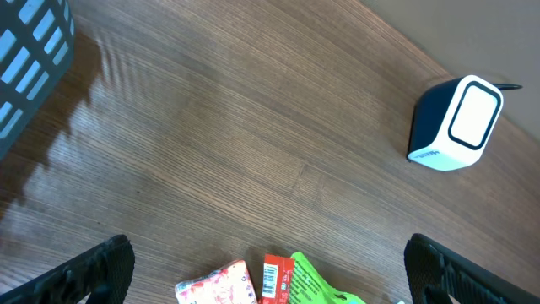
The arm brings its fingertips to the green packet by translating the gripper 48 mm to the right, 210 mm down and 142 mm forward.
